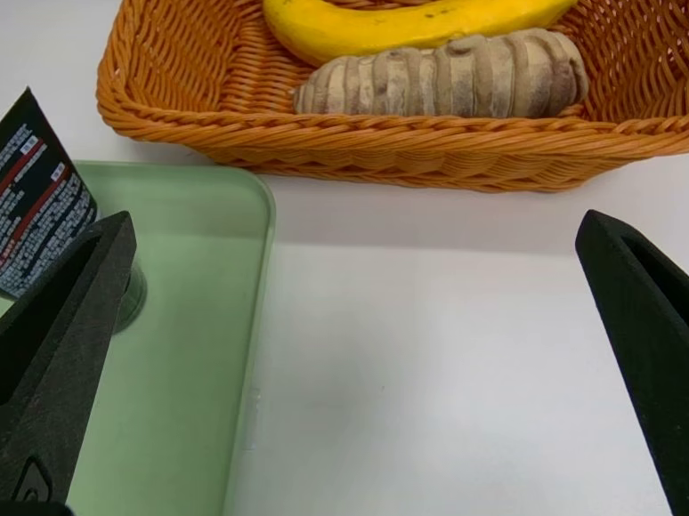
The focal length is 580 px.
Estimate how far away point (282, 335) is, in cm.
31.3
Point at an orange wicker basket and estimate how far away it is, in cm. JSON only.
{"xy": [415, 144], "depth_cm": 25.6}
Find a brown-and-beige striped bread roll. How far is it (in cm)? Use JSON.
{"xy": [450, 77], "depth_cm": 28.2}
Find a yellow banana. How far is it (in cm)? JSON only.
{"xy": [415, 20], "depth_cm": 33.6}
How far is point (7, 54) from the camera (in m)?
0.433
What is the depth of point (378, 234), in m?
0.337
